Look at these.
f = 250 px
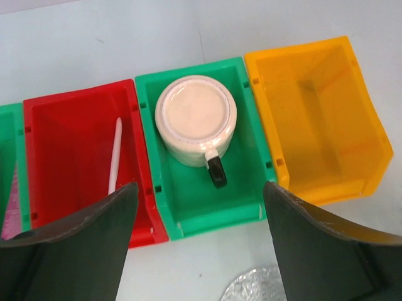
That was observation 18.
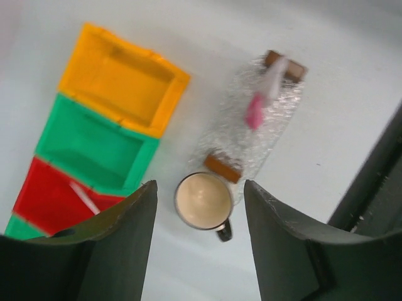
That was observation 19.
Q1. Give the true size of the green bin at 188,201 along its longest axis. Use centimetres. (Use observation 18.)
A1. About 18.3 centimetres.

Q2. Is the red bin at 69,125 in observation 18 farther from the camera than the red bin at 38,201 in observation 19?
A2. No.

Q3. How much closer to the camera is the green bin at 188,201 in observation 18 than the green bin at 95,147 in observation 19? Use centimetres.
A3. 16.8 centimetres.

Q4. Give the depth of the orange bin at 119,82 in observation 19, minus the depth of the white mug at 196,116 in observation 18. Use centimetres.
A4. 20.5 centimetres.

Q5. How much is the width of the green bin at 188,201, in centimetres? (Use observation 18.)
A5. About 12.1 centimetres.

